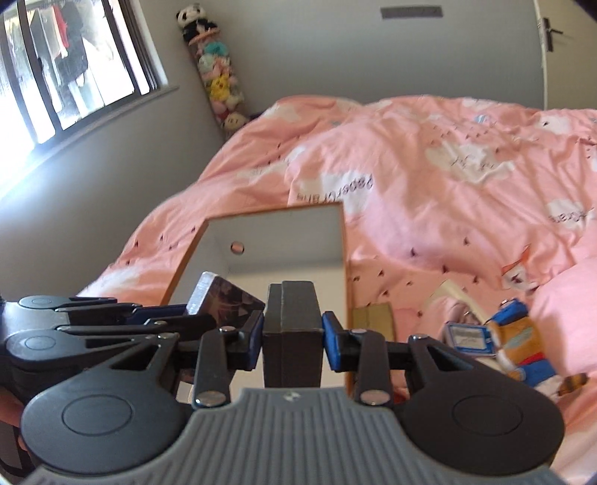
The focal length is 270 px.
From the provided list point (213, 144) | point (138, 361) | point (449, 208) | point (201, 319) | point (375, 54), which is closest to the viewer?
point (138, 361)

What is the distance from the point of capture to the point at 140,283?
0.403m

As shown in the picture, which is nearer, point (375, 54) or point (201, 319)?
point (201, 319)

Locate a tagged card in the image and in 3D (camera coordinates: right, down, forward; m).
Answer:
[466,335], at (0.171, 0.084, 0.231)

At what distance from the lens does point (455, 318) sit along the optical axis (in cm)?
25.1

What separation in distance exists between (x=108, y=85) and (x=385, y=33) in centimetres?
189.9

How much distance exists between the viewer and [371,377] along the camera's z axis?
6.6 cm

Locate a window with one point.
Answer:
(75, 63)

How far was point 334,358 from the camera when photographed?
93 millimetres

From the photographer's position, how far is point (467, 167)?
540mm

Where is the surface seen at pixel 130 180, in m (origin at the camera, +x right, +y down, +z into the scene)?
(-0.971, -0.419, 1.411)

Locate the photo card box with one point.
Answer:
(224,302)

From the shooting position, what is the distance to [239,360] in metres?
0.089

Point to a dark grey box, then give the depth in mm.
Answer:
(292, 321), 116 mm

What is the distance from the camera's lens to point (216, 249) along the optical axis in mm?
459

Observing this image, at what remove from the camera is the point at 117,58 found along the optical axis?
1.310 m

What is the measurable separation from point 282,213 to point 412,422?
0.380 metres

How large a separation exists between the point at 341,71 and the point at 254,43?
0.711 meters

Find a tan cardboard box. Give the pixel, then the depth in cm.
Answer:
(372, 317), 29.2 cm

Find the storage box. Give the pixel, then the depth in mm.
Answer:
(275,231), 441 mm

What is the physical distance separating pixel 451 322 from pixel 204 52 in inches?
89.94

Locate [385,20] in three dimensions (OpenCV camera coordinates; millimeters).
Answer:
(613, -1548, 1325)

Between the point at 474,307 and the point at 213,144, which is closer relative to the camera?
the point at 474,307
